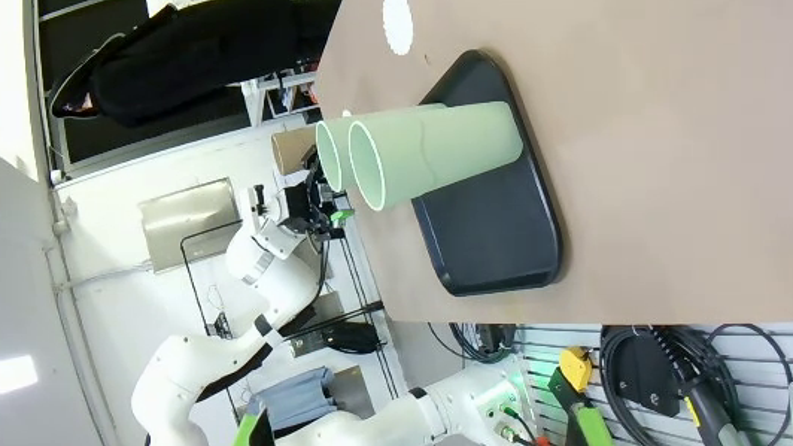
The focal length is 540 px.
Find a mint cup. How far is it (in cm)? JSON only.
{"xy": [412, 154], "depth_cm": 47.4}
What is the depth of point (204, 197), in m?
4.03
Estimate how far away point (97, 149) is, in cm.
381.4
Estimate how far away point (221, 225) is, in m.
4.04
